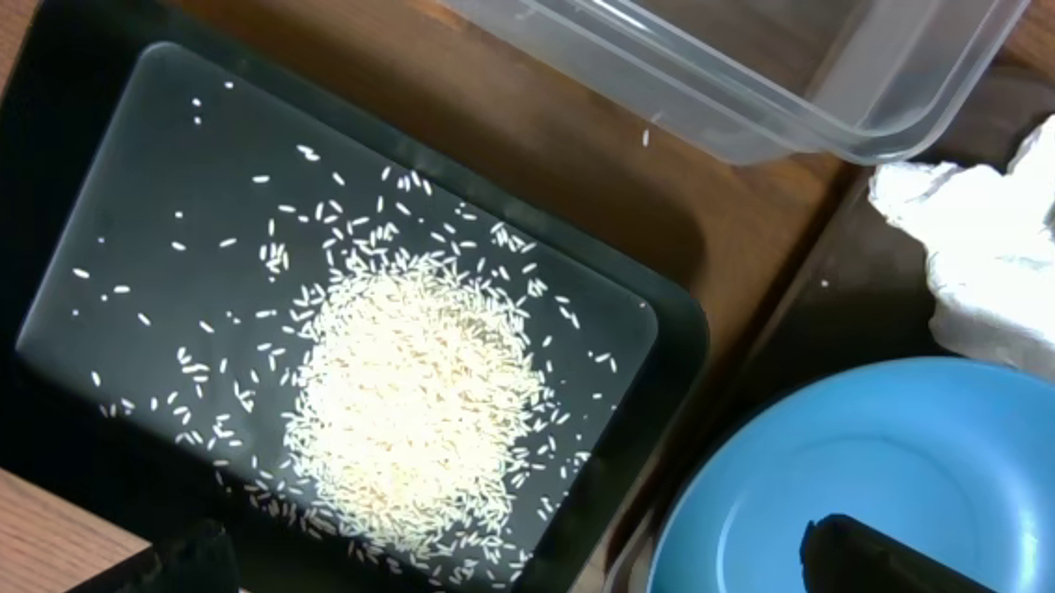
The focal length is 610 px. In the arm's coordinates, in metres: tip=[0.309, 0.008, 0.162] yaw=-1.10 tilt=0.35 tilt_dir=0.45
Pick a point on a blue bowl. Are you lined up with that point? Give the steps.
Blue bowl: at (944, 448)
Where the gripper would land: (510, 372)
Error right in the picture ~ 0.187 m
Error up in the picture ~ -0.030 m
Picture right, in the arm's axes = (cos(yaw), sin(yaw)) = (cos(-1.10), sin(-1.10)) = (0.454, -0.891)
Picture up, in the arm's axes = (-sin(yaw), cos(yaw)) = (0.891, 0.454)
Move = error right * picture right + error up * picture up = 0.187 * (0.454, -0.891) + (-0.030) * (0.891, 0.454) = (0.058, -0.180) m
New position = tip + move = (0.309, 0.008) + (0.058, -0.180) = (0.367, -0.172) m
Length of the move = sqrt(0.058**2 + (-0.180)**2) = 0.189 m
Lined up (within 0.02 m)? 0.189 >= 0.02, so no
